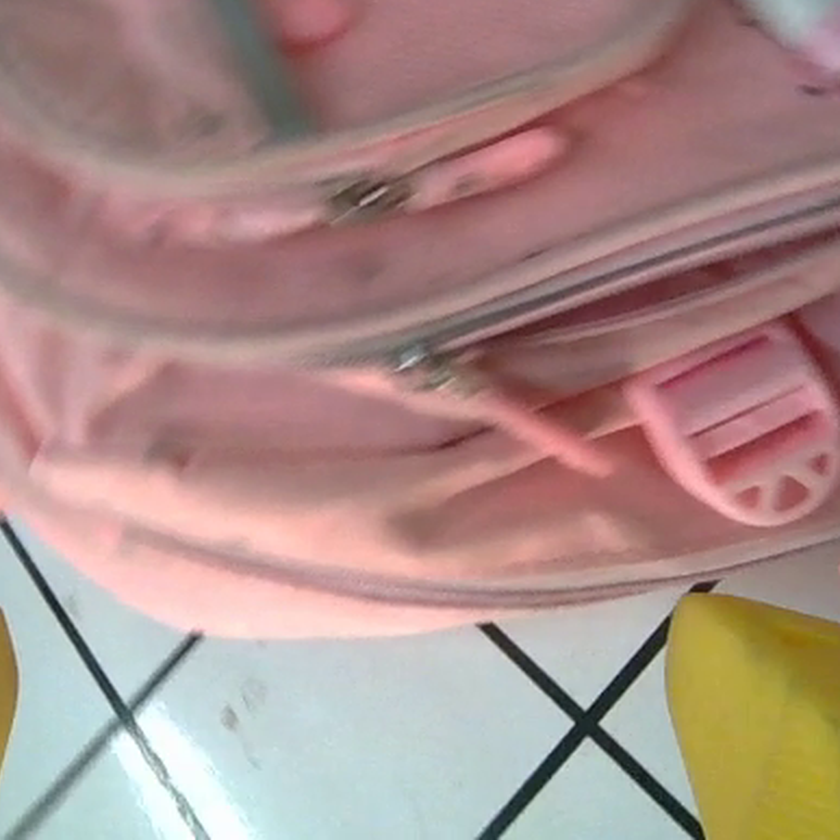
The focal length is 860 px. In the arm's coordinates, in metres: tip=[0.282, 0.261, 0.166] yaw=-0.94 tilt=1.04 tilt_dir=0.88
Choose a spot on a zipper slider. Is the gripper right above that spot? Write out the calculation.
Zipper slider: pixel (435, 374)
Spot straight below the gripper: (570, 741)
Gap right in the picture: about 0.000 m
Gap up in the picture: about 0.057 m
Picture right, in the arm's axes = (cos(yaw), sin(yaw)) = (cos(-0.94), sin(-0.94)) = (0.590, -0.808)
Picture up, in the arm's axes = (-sin(yaw), cos(yaw)) = (0.808, 0.590)
Move = gap right * picture right + gap up * picture up = 0.000 * (0.590, -0.808) + 0.057 * (0.808, 0.590) = (0.046, 0.034) m
Goal = tip + move = (0.282, 0.261) + (0.046, 0.034) = (0.328, 0.295) m
Distance to move = sqrt(0.046^2 + 0.034^2) = 0.057 m
Lined up (within 0.02 m)? 0.057 >= 0.02, so no
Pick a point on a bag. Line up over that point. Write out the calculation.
Bag: pixel (387, 211)
Spot straight below the gripper: (570, 741)
Gap right in the picture: about -0.002 m
Gap up in the picture: about 0.086 m
Picture right, in the arm's axes = (cos(yaw), sin(yaw)) = (cos(-0.94), sin(-0.94)) = (0.590, -0.808)
Picture up, in the arm's axes = (-sin(yaw), cos(yaw)) = (0.808, 0.590)
Move = gap right * picture right + gap up * picture up = -0.002 * (0.590, -0.808) + 0.086 * (0.808, 0.590) = (0.068, 0.052) m
Goal = tip + move = (0.282, 0.261) + (0.068, 0.052) = (0.350, 0.313) m
Distance to move = sqrt(0.068^2 + 0.052^2) = 0.086 m
Lined up before the move (within 0.02 m)? 0.086 >= 0.02, so no
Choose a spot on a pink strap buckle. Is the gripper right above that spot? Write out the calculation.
Pink strap buckle: pixel (739, 415)
Spot straight below the gripper: (570, 741)
Gap right in the picture: about 0.052 m
Gap up in the picture: about 0.049 m
Picture right, in the arm's axes = (cos(yaw), sin(yaw)) = (cos(-0.94), sin(-0.94)) = (0.590, -0.808)
Picture up, in the arm's axes = (-sin(yaw), cos(yaw)) = (0.808, 0.590)
Move = gap right * picture right + gap up * picture up = 0.052 * (0.590, -0.808) + 0.049 * (0.808, 0.590) = (0.070, -0.013) m
Goal = tip + move = (0.282, 0.261) + (0.070, -0.013) = (0.352, 0.248) m
Distance to move = sqrt(0.070^2 + (-0.013)^2) = 0.071 m
Lined up (within 0.02 m)? 0.071 >= 0.02, so no
